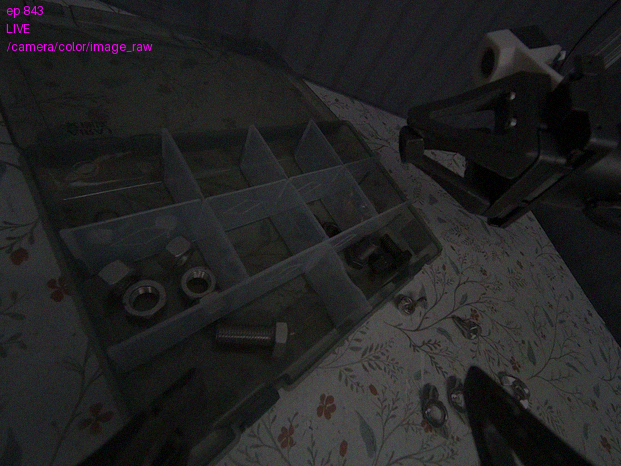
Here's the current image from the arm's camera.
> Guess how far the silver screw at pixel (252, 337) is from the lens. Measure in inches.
7.5
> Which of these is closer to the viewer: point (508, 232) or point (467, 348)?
point (467, 348)
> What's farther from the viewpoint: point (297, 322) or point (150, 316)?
point (297, 322)
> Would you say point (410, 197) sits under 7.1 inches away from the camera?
nope
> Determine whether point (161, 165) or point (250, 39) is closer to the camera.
point (161, 165)
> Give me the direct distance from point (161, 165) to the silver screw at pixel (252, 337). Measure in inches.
5.9
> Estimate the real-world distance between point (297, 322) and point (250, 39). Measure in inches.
15.7
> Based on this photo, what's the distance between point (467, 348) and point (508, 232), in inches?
12.4
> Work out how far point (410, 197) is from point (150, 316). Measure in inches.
14.2
